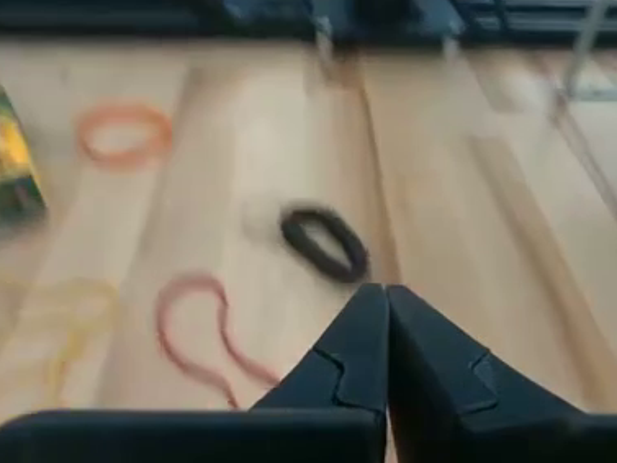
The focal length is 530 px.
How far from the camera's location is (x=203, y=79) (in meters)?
0.409

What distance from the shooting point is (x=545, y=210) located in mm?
311

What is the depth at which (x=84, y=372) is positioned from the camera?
23.7 centimetres

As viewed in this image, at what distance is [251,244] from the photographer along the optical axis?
0.950 feet

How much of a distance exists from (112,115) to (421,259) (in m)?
0.236

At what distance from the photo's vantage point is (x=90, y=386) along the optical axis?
23.2 centimetres

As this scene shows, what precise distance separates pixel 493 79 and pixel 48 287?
35.0cm

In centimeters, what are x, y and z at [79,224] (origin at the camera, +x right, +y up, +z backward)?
(-12.6, 0.4, -30.0)

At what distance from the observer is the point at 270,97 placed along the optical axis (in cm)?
39.3

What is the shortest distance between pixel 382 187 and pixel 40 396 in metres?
0.207

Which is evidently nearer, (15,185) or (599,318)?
(599,318)

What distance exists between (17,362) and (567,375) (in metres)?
0.244

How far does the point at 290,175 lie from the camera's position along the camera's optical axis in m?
0.331

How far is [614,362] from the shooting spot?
0.239 m

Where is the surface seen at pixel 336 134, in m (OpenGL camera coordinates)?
(0.019, 0.066, -0.361)

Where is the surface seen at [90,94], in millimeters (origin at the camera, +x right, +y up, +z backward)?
(-158, 100, -391)

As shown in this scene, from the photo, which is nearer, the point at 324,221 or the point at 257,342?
the point at 257,342

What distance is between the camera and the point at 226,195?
1.039ft

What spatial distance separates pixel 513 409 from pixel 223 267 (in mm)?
230

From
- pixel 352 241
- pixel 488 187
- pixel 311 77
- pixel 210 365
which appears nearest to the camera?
pixel 210 365

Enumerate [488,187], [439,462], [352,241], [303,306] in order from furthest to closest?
[488,187] → [352,241] → [303,306] → [439,462]

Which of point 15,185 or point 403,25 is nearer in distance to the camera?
point 15,185

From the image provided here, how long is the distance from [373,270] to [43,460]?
248 millimetres
